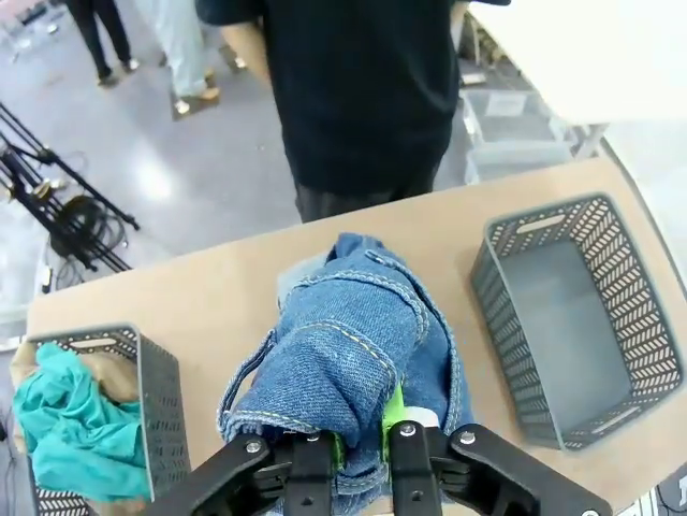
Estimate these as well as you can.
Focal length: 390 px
Q1. Along the viewing direction, how far away is point (408, 82)?
A1. 0.525 meters

Q2. For this image, determine the depth of point (32, 316).
A2. 0.575 meters

Q3. Estimate the distance between the camera and point (609, 484).
A3. 0.407 meters

Q4. If I'm looking through this camera, how far away is point (191, 131)?
A4. 1.923 meters

Q5. how far between point (320, 90) and point (408, 82)
A5. 0.128 meters

